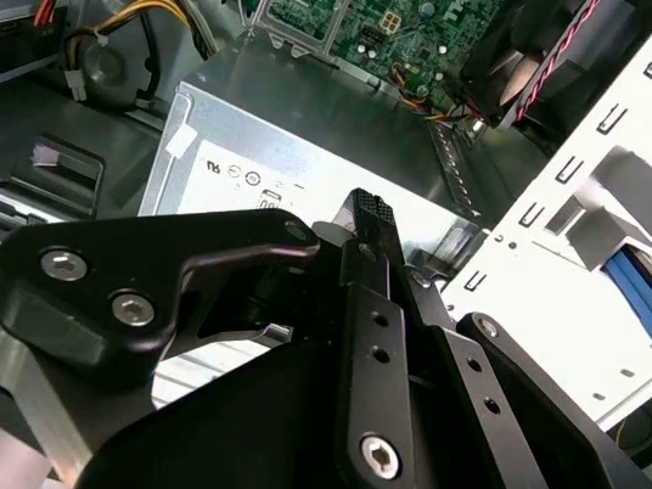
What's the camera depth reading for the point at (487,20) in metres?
0.293 m.
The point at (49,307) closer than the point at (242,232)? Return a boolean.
True
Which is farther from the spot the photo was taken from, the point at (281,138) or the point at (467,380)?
The point at (281,138).
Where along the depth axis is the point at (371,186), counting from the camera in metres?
0.206 m.
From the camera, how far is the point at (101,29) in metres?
0.265 m.
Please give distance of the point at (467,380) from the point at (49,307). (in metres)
0.070 m.
